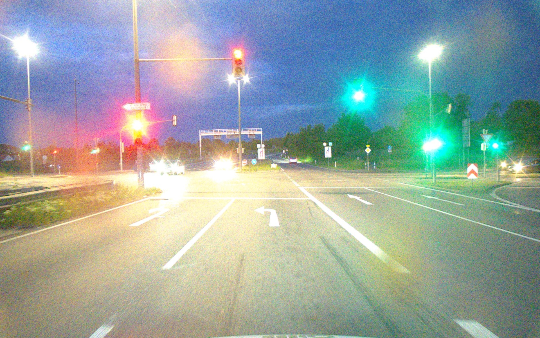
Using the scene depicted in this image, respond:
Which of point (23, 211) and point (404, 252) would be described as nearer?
point (404, 252)

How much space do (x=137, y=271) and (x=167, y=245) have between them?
2.00 meters

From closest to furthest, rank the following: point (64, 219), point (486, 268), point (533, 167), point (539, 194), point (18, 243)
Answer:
point (486, 268) → point (18, 243) → point (64, 219) → point (539, 194) → point (533, 167)

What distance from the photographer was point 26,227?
10.7m

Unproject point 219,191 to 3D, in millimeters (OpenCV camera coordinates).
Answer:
(-2921, 1261, 24169)

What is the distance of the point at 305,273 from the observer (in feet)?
21.1

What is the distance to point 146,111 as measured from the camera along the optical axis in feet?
73.3

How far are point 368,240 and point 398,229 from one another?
6.17ft

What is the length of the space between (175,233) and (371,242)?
4298 millimetres

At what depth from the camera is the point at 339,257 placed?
7.69 metres

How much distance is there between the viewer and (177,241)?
29.6 feet

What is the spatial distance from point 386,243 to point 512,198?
532 inches

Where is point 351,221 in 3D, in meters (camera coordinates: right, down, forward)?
(2.09, 1.41, 12.27)

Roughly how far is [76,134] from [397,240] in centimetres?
6388

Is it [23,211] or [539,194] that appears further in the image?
[539,194]

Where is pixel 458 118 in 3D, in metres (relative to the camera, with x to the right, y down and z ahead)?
(27.86, -6.81, 68.56)

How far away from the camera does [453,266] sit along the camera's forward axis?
22.8 feet

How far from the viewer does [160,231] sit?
10580 millimetres

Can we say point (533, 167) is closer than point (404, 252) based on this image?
No

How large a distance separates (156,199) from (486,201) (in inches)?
535

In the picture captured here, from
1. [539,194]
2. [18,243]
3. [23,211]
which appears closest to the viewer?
[18,243]

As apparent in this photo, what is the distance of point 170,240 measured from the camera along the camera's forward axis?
9176mm

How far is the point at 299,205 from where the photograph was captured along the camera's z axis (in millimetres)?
16654
